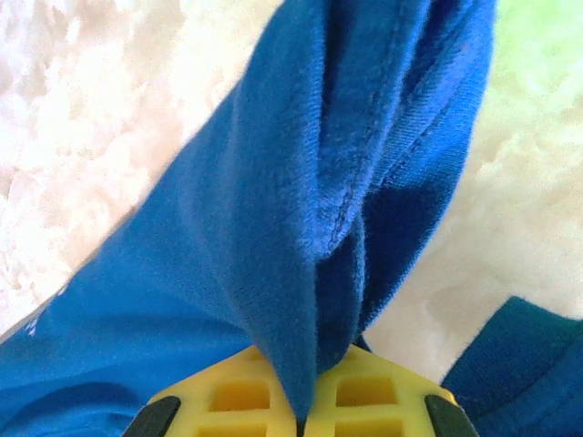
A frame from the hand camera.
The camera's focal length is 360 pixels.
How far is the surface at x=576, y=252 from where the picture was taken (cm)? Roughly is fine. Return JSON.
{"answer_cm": 14}

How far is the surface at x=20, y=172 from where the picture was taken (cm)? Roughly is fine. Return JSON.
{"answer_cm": 28}

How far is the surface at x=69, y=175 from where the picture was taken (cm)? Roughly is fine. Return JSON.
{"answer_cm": 26}

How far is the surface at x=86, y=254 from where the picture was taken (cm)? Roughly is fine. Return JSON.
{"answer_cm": 26}

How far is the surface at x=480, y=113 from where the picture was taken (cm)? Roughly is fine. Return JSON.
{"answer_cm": 14}

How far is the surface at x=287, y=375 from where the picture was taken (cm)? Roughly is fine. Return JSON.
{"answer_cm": 7}

